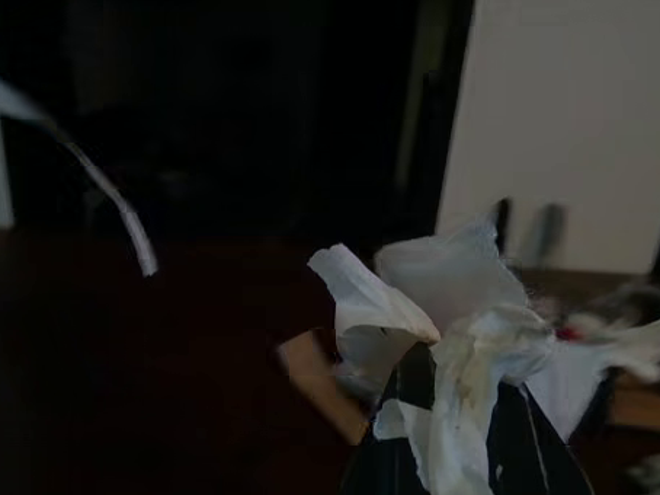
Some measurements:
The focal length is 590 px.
Prompt: Checking: how far is the surface at (342, 316) from my camera right now? A rough figure will do.
Response: Somewhere near 4 in.

Prompt: Please give distance of the crumpled white tissue located at (463, 370) from the surface at (63, 40). A rough figure will do.
Response: 39 in

Prompt: i need the depth for the crumpled white tissue located at (463, 370)
A rough figure will do.
Response: The crumpled white tissue located at (463, 370) sits about 3 in away.

Prompt: How far from the camera would you say the surface at (470, 332) is? A rough figure will do.
Response: The depth is 3 in.

Prompt: What's the z-distance of the surface at (560, 130) from the camera? A rough figure will do.
Response: Somewhere near 33 in.

